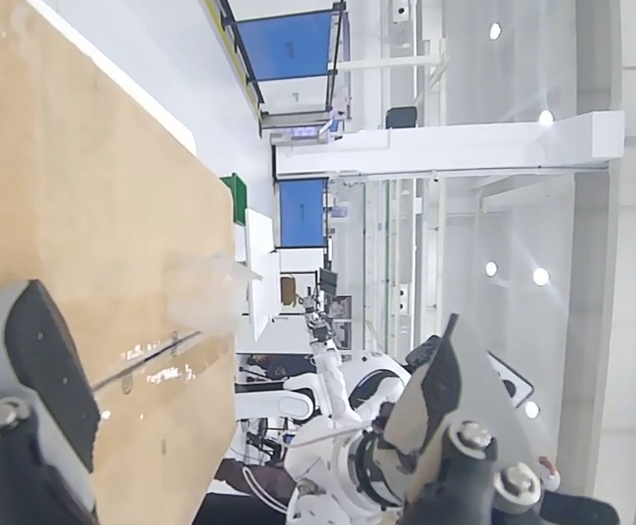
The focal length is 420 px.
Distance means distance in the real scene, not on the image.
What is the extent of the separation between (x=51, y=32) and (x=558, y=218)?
5920 millimetres

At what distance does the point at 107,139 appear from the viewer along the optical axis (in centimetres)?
15.0

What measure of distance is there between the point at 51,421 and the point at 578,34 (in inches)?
235.56

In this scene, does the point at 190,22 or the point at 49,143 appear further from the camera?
the point at 190,22

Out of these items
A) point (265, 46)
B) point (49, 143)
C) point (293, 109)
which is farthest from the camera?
point (293, 109)

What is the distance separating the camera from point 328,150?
606.7 centimetres

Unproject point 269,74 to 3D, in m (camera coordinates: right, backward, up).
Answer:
(-0.567, -4.906, 2.185)

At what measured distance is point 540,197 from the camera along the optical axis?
5.540m

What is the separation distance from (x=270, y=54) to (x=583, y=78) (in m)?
3.304

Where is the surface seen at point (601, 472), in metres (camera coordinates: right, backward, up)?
(3.031, -4.623, -2.250)

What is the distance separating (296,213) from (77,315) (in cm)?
654.8

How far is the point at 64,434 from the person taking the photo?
7.6cm

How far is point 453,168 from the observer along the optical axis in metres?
5.460

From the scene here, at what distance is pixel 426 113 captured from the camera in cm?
606.8

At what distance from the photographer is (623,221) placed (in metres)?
4.503

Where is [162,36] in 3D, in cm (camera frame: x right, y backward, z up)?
(-89.3, -233.6, 131.9)

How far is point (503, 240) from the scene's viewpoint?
615.5 centimetres

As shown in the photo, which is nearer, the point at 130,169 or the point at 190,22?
the point at 130,169

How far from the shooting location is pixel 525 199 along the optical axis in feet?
18.882

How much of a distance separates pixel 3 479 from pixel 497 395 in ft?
0.337

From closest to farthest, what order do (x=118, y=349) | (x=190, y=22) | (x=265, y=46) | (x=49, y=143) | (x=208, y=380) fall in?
(x=49, y=143) < (x=118, y=349) < (x=208, y=380) < (x=190, y=22) < (x=265, y=46)

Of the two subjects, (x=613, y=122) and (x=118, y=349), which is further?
(x=613, y=122)
